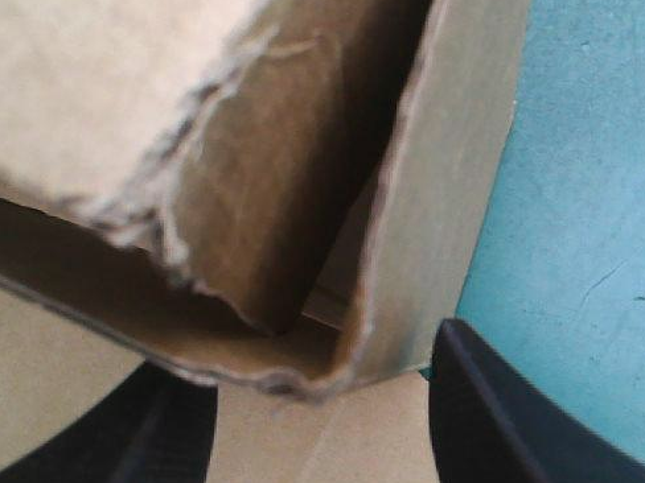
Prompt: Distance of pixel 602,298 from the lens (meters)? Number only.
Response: 0.236

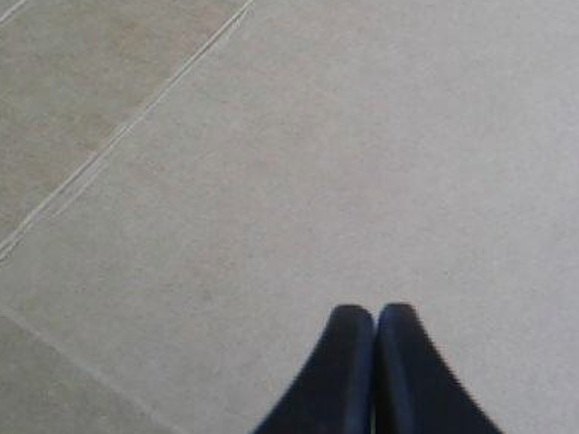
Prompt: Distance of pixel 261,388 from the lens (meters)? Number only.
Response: 0.248

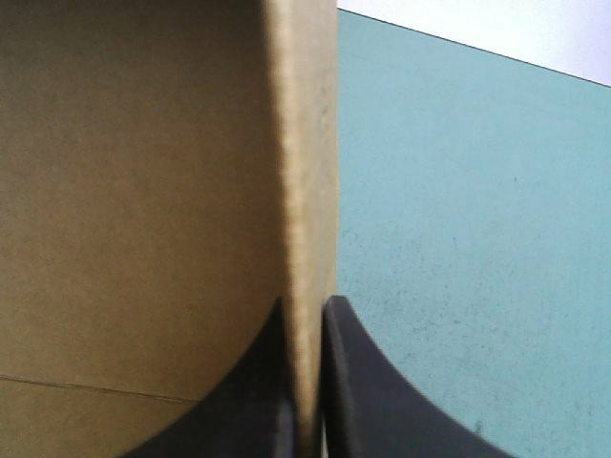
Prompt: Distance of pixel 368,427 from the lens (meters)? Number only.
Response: 0.066

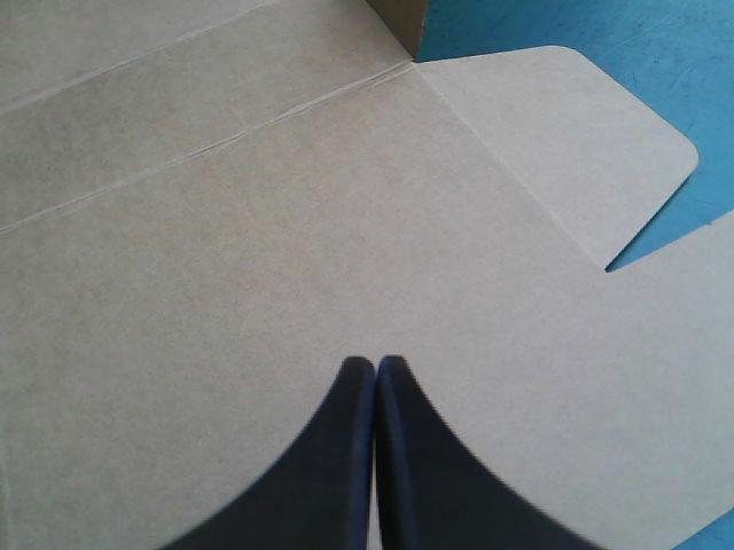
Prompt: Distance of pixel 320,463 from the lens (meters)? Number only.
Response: 0.079

